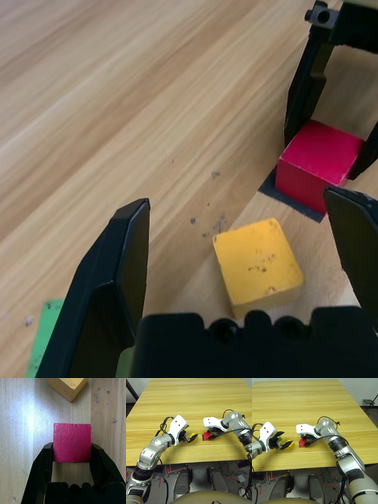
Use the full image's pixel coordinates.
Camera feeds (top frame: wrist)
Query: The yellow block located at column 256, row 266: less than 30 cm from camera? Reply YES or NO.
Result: YES
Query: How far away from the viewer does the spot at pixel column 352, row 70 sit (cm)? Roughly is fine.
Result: 28
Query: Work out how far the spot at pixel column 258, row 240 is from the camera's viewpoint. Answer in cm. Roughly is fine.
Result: 17
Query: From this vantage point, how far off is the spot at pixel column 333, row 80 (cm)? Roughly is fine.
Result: 28
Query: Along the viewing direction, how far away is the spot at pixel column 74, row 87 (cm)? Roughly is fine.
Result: 33
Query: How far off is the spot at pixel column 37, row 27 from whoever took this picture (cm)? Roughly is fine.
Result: 39
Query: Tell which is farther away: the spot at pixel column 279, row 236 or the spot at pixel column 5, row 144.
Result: spot at pixel column 5, row 144
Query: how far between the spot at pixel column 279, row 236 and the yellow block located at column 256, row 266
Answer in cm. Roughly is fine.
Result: 2
